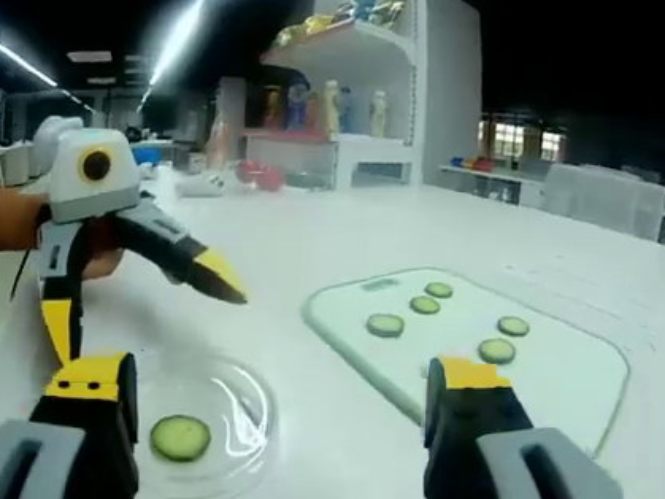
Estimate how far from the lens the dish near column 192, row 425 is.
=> 6.0 in
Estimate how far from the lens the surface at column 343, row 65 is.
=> 48.8 in
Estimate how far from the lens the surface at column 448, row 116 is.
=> 112.2 in
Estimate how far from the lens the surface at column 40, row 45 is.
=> 124.5 in
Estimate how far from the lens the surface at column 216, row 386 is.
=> 7.6 in
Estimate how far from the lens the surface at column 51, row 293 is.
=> 5.8 in
